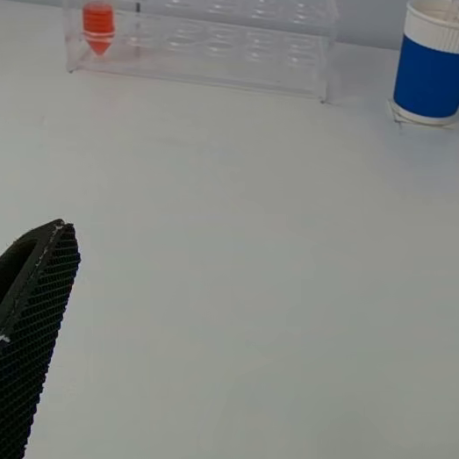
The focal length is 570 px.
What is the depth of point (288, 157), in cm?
43.2
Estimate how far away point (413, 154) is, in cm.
46.0
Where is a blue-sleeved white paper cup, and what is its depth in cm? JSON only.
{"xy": [445, 44], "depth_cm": 45.4}
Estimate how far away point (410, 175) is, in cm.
43.4
